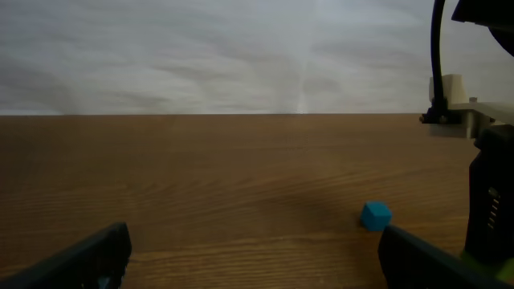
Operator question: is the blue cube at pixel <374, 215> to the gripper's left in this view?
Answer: No.
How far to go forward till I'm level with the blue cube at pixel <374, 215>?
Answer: ~19.4 cm.
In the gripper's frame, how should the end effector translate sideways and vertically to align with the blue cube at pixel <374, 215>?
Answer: Right by 14.5 cm, down by 15.4 cm.
